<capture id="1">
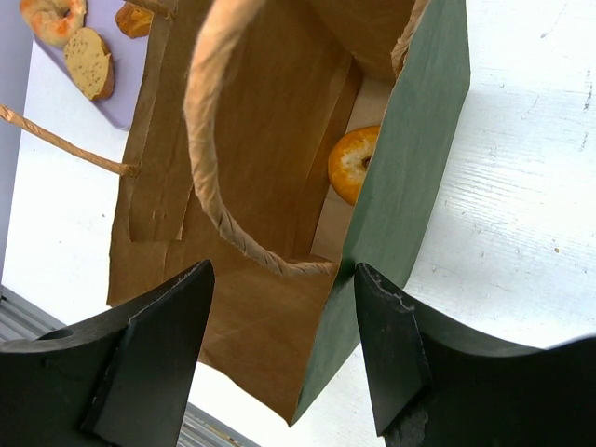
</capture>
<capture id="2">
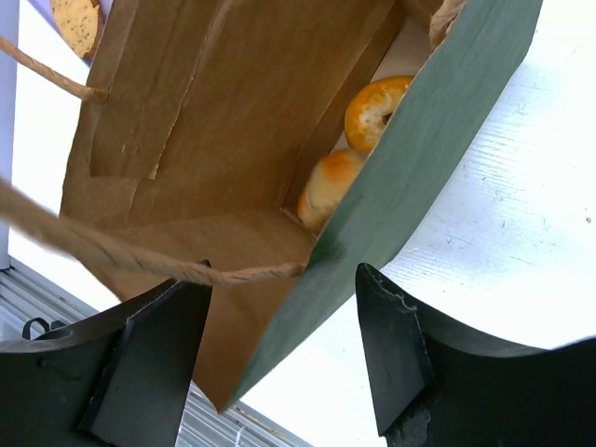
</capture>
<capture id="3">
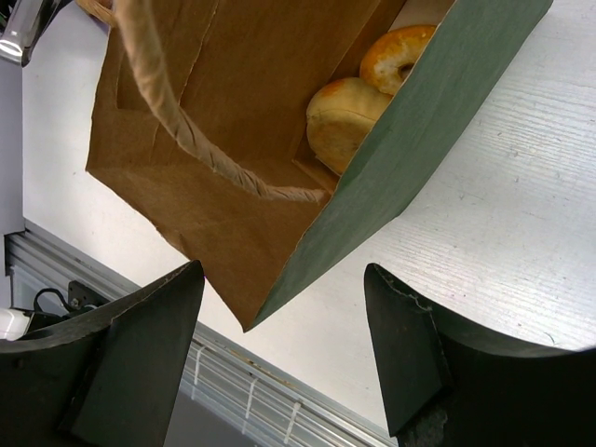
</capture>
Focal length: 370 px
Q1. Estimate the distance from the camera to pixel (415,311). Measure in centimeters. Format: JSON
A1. {"result_cm": 9.4}

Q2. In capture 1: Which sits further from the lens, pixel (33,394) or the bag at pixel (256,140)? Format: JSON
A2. {"result": "bag at pixel (256,140)"}

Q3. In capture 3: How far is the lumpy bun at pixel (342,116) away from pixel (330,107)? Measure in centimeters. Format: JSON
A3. {"result_cm": 1.4}

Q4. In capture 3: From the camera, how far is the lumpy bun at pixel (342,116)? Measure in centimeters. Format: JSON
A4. {"result_cm": 30.3}

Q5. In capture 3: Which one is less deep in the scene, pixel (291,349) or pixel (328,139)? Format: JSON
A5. {"result": "pixel (328,139)"}

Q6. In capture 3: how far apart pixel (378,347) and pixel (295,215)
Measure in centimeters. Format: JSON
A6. {"result_cm": 12.3}

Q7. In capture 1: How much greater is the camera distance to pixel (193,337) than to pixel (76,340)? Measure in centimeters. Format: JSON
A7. {"result_cm": 5.5}

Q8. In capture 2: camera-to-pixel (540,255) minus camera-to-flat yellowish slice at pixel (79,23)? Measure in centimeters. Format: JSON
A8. {"result_cm": -19.0}

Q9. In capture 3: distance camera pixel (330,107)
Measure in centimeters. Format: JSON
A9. {"result_cm": 30.6}

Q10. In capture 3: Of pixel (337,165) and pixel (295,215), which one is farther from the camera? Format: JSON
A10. {"result": "pixel (337,165)"}

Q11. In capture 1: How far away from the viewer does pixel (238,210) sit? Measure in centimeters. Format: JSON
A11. {"result_cm": 25.1}

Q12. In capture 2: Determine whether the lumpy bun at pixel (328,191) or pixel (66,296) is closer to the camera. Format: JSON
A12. {"result": "lumpy bun at pixel (328,191)"}

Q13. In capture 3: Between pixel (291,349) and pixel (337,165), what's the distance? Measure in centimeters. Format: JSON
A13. {"result_cm": 25.2}

